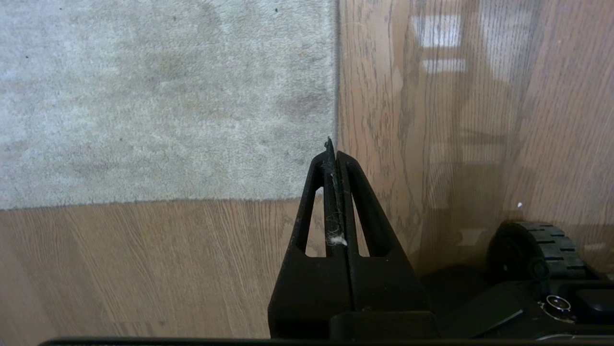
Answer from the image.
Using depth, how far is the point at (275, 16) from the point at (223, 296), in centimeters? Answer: They're about 50.5 cm apart.
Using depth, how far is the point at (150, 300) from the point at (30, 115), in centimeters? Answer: They're about 38.8 cm apart.
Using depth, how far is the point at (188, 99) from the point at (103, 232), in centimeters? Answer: They're about 31.0 cm apart.
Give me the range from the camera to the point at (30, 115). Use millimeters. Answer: The camera is 473 mm from the point at (30, 115).
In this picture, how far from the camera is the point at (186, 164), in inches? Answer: Its depth is about 19.4 in.
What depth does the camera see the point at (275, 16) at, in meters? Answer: Depth: 0.409 m.
